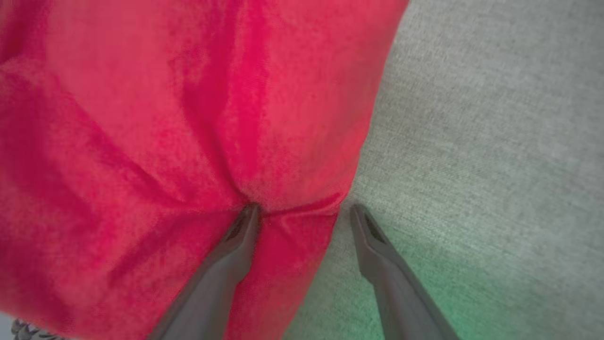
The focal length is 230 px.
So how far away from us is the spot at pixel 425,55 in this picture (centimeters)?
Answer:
Close to 10.8 cm.
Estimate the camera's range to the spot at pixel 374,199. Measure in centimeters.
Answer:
10.0 cm from the camera.
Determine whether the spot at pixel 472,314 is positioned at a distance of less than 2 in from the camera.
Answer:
nope
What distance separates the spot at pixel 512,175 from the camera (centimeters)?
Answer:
Its depth is about 9.1 cm.
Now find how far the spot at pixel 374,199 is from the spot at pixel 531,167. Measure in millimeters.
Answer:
approx 63 mm
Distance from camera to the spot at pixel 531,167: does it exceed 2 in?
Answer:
yep
